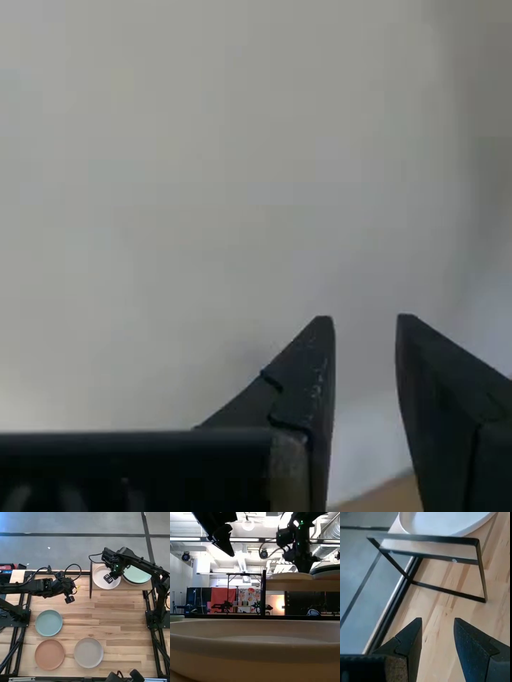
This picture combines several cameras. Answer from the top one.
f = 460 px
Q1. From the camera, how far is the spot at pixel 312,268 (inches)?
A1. 5.0 in.

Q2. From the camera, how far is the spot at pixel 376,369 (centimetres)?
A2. 12.7 cm.

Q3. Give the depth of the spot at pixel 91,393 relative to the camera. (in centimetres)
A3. 14.1 cm.

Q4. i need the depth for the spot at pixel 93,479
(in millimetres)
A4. 38 mm.

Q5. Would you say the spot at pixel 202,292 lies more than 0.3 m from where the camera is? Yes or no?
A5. No.

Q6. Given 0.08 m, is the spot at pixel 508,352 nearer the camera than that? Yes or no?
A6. No.

